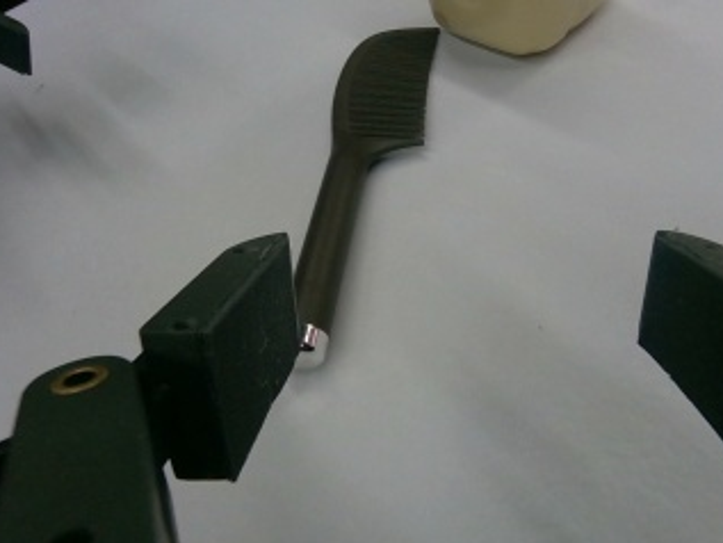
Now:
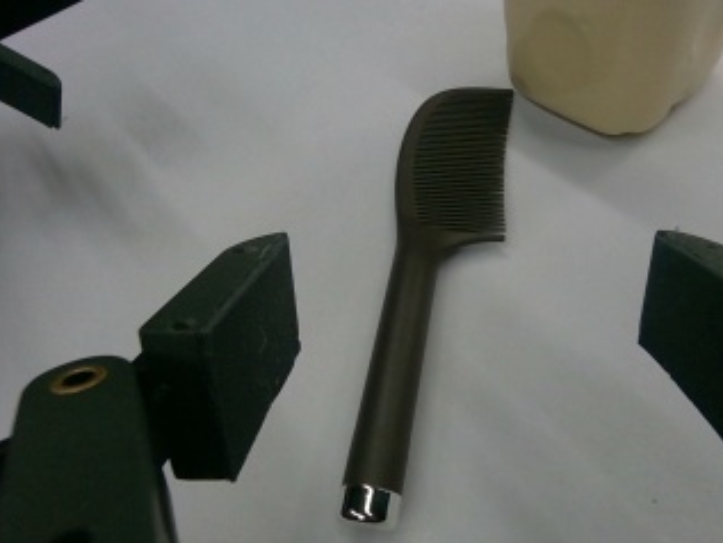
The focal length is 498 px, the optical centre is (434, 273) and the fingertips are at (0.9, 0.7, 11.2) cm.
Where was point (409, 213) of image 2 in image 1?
[343, 128]
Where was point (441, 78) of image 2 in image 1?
[376, 24]
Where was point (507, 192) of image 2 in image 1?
[429, 108]
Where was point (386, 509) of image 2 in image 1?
[314, 342]
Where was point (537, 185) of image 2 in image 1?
[455, 102]
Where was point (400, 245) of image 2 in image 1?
[333, 153]
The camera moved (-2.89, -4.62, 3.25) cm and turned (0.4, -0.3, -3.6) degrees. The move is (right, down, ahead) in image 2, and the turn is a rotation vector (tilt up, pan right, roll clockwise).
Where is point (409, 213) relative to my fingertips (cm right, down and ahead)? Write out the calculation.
Same point in image 1: (343, 128)
Lens distortion: small
Corrected for the turn = (343, 128) rotated by (-0.4, 0.3, 3.6) degrees = (355, 127)
Disparity in y = 127 - 213 = -86 px
Pixels from centre = 127 - 273 = -146 px
Depth = (focal length * move down - pixels from centre * move ahead) / disparity = (498 * (-4.62) - (-146) * 3.25) / (-86) = (-2300.76 - (-474.5)) / (-86) = -1826.26 / (-86) = 21.2 cm
Right of the camera = (x - centre x) * depth / focal length = (409 - 434) * 21.2 / 498 = -1.1 cm
Down from the camera = (y - centre y) * depth / focal length = (213 - 273) * 21.2 / 498 = -2.6 cm
From the fingertips = (right, down, depth) - fingertips = (-1.1, -2.6, 21.2) - (0.9, 0.7, 11.2) = (-2.0, -3.3, 10.0) cm
Between the fingers? no
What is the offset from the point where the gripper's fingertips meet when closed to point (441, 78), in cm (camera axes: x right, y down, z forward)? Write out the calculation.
Same point in image 1: (376, 24)
Lens distortion: small
Corrected for the turn = (376, 24) rotated by (-0.4, 0.3, 3.6) degrees = (394, 25)
Disparity in y = 25 - 78 = -53 px
Pixels from centre = 25 - 273 = -248 px
Depth = (focal length * move down - pixels from centre * move ahead) / disparity = (498 * (-4.62) - (-248) * 3.25) / (-53) = (-2300.76 - (-806)) / (-53) = -1494.76 / (-53) = 28.2 cm
Right of the camera = (x - centre x) * depth / focal length = (441 - 434) * 28.2 / 498 = 0.4 cm
Down from the camera = (y - centre y) * depth / focal length = (78 - 273) * 28.2 / 498 = -11.0 cm
From the fingertips = (right, down, depth) - fingertips = (0.4, -11.0, 28.2) - (0.9, 0.7, 11.2) = (-0.5, -11.7, 17.0) cm
Between the fingers? no
